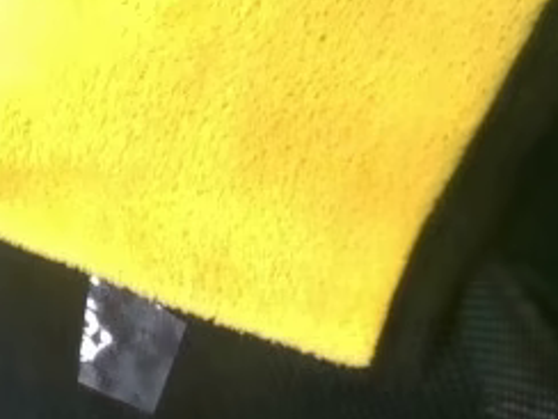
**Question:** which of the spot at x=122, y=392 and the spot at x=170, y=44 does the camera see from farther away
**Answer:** spot at x=122, y=392

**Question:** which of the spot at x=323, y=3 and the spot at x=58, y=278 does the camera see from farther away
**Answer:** spot at x=58, y=278

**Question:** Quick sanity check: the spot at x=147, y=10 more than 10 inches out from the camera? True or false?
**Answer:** False

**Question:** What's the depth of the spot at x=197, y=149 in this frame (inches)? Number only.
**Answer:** 4.9

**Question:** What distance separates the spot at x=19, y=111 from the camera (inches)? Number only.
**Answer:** 5.0

